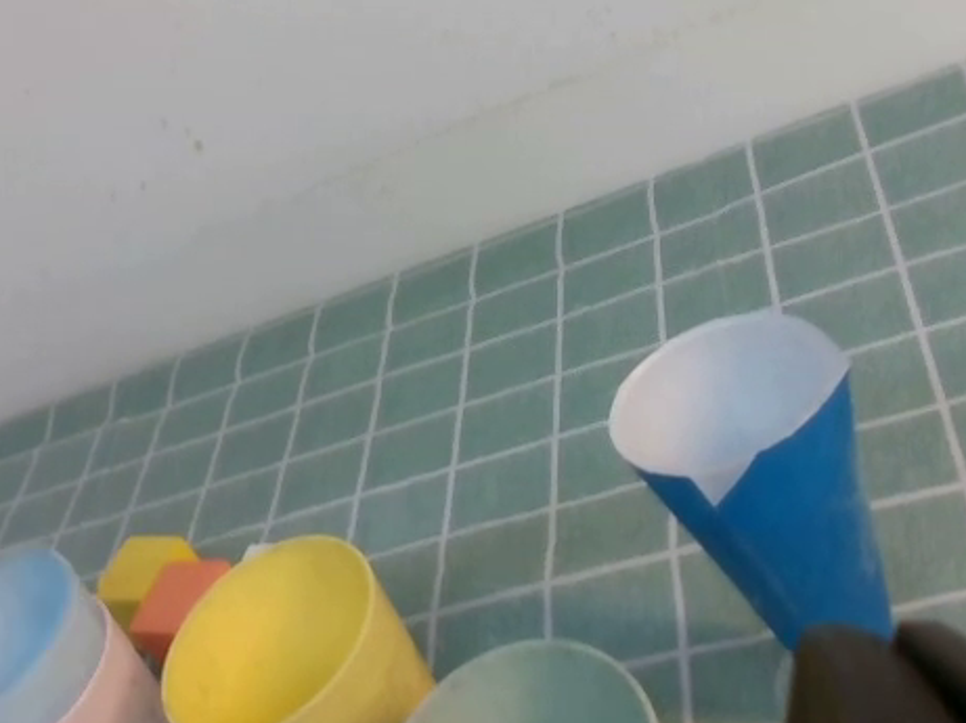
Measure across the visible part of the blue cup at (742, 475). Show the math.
Real size ≈ 8.2 cm
Opposite edges: (716, 321), (768, 623)
Size in pixels = √((768 − 716)² + (623 − 321)²) = 306 px
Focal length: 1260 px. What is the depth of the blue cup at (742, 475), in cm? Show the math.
Depth = focal length × real size ÷ size in pixels = 1260 × 8.2 ÷ 306 = 33.8 cm
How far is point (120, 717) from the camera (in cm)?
45.0
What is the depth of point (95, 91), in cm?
62.0
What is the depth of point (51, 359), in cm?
73.7
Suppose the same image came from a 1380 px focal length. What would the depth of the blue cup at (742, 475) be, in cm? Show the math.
Depth = focal length × real size ÷ size in pixels = 1380 × 8.2 ÷ 306 = 37.0 cm
